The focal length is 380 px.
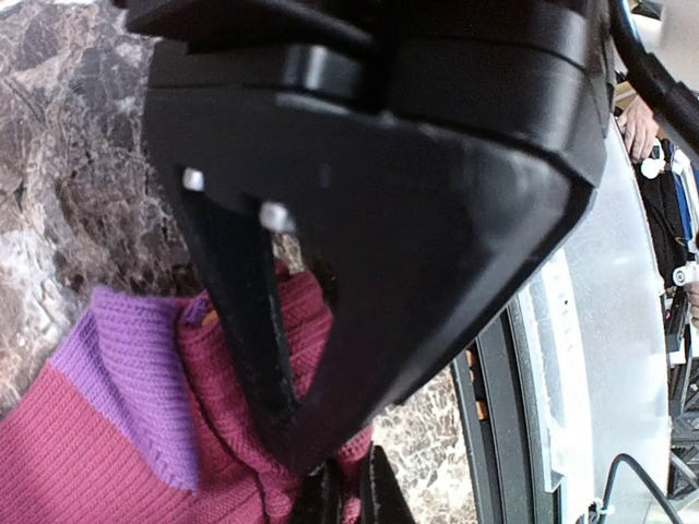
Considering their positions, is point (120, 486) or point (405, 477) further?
point (405, 477)

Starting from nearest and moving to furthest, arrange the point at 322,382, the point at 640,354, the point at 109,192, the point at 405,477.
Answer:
the point at 322,382, the point at 109,192, the point at 405,477, the point at 640,354

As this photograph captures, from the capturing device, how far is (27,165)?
7.1cm

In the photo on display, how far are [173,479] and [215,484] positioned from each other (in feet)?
0.037

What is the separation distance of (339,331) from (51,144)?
3.59 inches

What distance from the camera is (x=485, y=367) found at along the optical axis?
0.149 metres

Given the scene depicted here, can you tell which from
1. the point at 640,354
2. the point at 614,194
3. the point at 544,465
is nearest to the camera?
the point at 544,465

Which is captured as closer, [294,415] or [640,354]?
[294,415]

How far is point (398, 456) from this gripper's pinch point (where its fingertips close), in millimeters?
32

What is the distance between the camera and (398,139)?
30 mm

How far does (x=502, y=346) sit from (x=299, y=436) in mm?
123

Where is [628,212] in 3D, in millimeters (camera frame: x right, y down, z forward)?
(356, -63, 366)

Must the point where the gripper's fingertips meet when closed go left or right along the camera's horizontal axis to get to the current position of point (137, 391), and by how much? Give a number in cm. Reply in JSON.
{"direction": "left", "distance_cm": 4.5}

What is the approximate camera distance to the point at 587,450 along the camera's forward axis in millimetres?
196

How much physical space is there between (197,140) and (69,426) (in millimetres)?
69

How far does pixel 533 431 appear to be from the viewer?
0.164 meters

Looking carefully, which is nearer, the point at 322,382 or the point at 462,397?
the point at 322,382

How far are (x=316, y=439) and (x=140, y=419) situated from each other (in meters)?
0.039

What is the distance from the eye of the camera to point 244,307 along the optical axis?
0.064 meters

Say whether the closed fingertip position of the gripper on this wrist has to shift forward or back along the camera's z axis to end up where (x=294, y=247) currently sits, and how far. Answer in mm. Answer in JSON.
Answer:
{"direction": "forward", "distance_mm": 19}

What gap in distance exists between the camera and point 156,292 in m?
0.087

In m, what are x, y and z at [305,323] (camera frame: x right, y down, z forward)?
(-0.008, 0.014, 0.083)

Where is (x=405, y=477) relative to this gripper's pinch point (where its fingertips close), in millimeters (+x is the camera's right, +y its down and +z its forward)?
(21, 22, 24)

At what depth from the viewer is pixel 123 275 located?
0.083m

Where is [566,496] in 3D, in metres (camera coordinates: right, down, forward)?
(0.142, 0.146, 0.174)

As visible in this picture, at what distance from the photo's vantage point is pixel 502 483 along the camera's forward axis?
0.477 ft

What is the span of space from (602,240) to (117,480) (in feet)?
1.144
